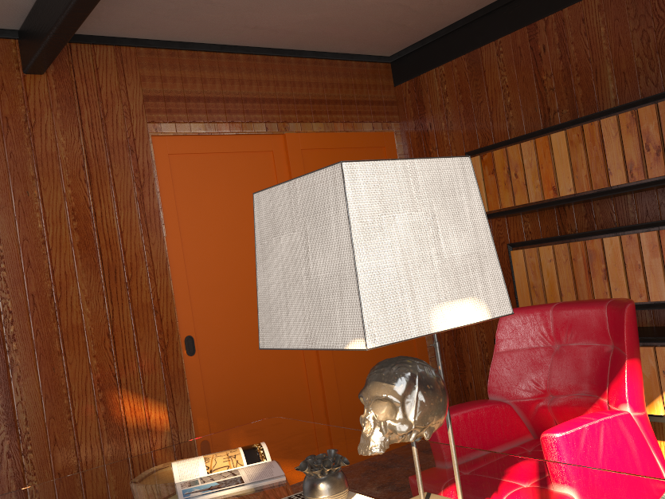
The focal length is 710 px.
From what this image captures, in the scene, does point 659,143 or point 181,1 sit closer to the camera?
point 659,143

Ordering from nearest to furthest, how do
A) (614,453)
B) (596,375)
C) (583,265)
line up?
(614,453)
(596,375)
(583,265)

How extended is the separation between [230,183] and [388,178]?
10.2ft

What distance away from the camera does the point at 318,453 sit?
7.43 ft

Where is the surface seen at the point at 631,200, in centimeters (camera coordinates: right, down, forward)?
(149, -24, 348)

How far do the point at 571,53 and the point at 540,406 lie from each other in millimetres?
1991

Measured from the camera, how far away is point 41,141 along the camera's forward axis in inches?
137

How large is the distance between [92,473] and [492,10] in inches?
125

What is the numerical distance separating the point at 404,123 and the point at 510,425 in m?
2.67

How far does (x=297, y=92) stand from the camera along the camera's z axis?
4.36m

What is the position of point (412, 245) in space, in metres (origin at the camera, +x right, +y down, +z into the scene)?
(0.12, -0.01, 1.08)

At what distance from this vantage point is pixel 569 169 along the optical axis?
339 centimetres

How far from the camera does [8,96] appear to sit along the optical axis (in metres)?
3.41

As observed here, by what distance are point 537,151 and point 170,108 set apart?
1.96 metres

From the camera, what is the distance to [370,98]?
4.69m

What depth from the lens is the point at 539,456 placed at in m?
2.40

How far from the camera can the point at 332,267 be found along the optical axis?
1060 mm

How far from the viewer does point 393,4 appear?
383 cm

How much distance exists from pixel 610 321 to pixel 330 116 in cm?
253

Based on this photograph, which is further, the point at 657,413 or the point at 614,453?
the point at 657,413

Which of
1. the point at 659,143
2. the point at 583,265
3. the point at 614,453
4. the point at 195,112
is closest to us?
the point at 614,453

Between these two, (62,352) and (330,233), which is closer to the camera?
(330,233)

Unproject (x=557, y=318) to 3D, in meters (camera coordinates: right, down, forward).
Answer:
(0.85, 0.26, 2.63)
